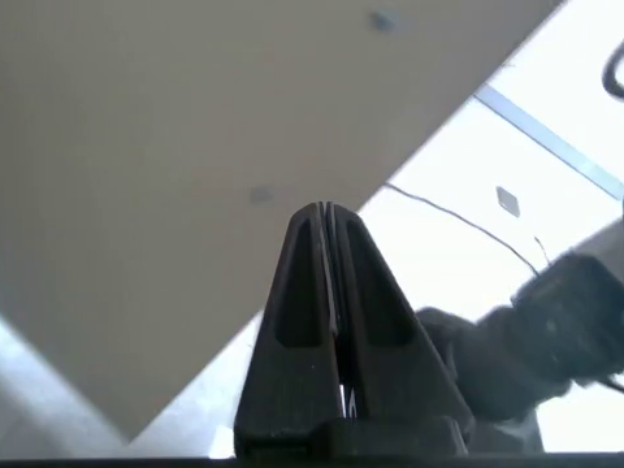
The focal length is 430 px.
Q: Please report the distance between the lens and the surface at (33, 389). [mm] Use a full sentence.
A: The surface at (33, 389) has a depth from the camera of 579 millimetres.
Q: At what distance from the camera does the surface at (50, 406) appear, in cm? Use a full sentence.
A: In camera coordinates, the surface at (50, 406) has a depth of 58 centimetres.
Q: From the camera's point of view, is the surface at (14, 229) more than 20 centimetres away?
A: Yes
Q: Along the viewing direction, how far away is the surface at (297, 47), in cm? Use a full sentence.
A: The camera sees the surface at (297, 47) at a depth of 32 centimetres.
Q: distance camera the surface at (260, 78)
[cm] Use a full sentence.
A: In camera coordinates, the surface at (260, 78) has a depth of 34 centimetres.
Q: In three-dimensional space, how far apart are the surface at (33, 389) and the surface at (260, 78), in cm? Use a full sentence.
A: The straight-line distance between the surface at (33, 389) and the surface at (260, 78) is 55 centimetres.
